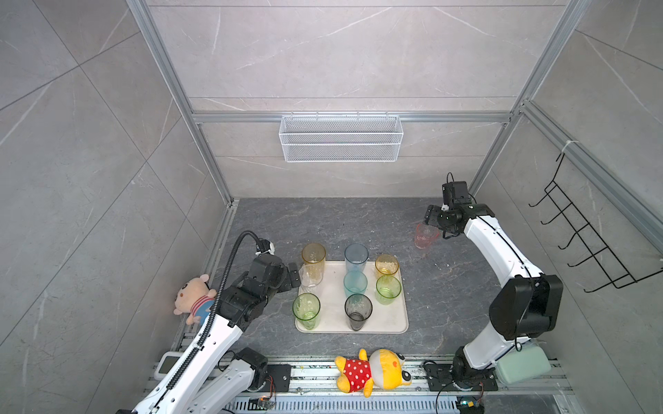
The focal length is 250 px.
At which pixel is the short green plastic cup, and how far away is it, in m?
(387, 287), 0.919 m
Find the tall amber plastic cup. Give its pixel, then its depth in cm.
(311, 251), 87.4 cm
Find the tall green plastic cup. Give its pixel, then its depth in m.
(306, 311), 0.851 m
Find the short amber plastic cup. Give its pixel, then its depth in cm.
(386, 265), 97.1 cm
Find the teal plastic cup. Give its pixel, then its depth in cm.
(354, 282), 91.7 cm
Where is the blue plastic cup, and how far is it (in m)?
(357, 253), 0.903 m
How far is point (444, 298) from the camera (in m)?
0.919
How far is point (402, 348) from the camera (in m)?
0.809
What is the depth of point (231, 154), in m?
1.080
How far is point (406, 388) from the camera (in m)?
0.742
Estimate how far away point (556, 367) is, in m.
0.782
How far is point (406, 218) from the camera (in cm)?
116.5
